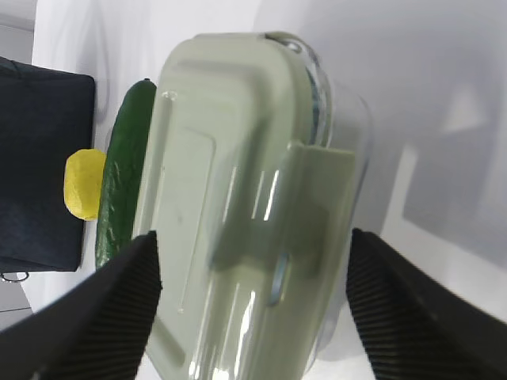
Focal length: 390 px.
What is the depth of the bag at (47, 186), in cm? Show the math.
Actual size ~ 23.1 cm
Endpoints: (47, 70), (47, 271)
Apparent size = 271 - 70 = 201 px
Depth = focal length * actual size / apparent size = 390 * 23.1 / 201 = 44.8 cm
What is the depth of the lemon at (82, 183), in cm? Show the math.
Actual size ~ 6.5 cm
Endpoints: (78, 217), (87, 150)
Apparent size = sqrt((87 - 78)**2 + (217 - 150)**2) = 68 px
Depth = focal length * actual size / apparent size = 390 * 6.5 / 68 = 37.3 cm
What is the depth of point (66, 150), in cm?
43.2
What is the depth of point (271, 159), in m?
0.12
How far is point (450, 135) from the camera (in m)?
0.13
